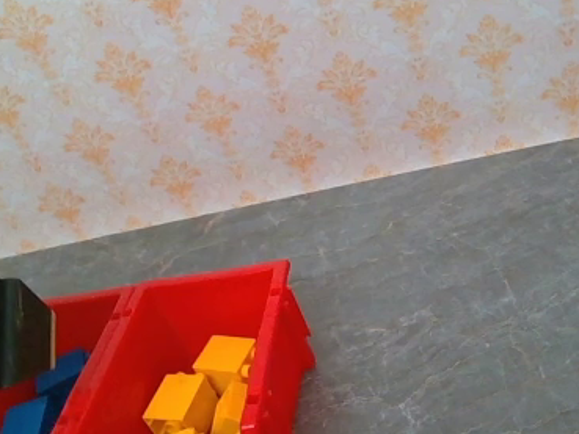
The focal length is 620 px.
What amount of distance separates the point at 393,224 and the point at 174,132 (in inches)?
10.16

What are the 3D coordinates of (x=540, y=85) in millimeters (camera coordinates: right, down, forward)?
(247, -130, 591)

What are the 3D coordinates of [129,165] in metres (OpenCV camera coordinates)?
(-0.172, -0.055, 0.699)

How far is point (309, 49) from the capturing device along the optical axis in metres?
0.604

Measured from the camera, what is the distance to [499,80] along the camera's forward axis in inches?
23.37

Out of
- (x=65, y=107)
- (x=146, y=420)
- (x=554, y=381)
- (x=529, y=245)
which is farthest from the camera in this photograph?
(x=65, y=107)

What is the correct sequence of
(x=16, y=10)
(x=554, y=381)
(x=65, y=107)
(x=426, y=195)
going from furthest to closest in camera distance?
(x=65, y=107) → (x=16, y=10) → (x=426, y=195) → (x=554, y=381)

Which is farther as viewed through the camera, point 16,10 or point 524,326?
point 16,10

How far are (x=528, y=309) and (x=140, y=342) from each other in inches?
10.86

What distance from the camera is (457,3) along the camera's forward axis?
0.562m

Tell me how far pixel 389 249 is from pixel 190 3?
0.293m

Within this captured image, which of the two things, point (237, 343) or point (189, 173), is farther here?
point (189, 173)

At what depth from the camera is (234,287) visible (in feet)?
1.448

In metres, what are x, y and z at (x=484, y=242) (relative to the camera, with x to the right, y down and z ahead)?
(0.163, 0.021, 0.500)

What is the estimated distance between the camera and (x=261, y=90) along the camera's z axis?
633 millimetres

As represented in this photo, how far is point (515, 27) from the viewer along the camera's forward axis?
22.27 inches

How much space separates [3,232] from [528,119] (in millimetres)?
613

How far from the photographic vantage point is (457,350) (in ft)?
1.364

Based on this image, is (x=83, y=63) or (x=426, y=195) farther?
(x=83, y=63)

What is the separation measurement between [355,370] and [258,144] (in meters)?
0.308

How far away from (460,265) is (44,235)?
51.0 cm

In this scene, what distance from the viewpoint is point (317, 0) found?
1.898ft

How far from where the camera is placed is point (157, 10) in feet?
1.981
